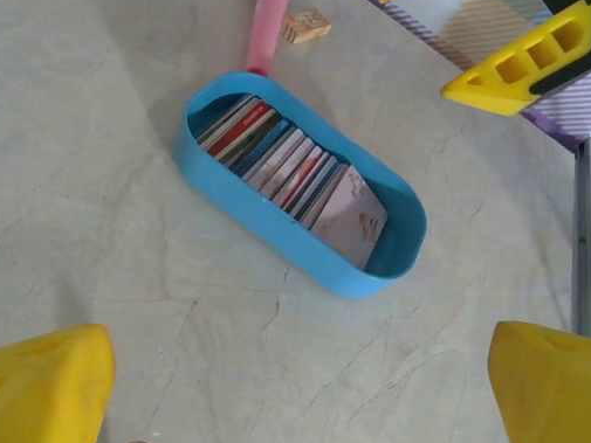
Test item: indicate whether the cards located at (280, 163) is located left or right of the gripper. The cards located at (280, 163)? left.
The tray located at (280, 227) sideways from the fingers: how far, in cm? About 1.1 cm to the left.
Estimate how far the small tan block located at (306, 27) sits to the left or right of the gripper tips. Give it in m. That's 0.010 m to the right.
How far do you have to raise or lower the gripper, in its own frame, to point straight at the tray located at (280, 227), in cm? The gripper's vertical error to the tray located at (280, 227), expressed in its own frame, is 8.8 cm down.
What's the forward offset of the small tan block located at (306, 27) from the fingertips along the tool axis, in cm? 43.8 cm in the pointing direction.
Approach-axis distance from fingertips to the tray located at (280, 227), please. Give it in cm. 18.4 cm forward.
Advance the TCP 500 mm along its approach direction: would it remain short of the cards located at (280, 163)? no
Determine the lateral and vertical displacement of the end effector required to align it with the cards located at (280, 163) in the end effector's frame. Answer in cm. The gripper should go 1.2 cm to the left and 6.7 cm down.
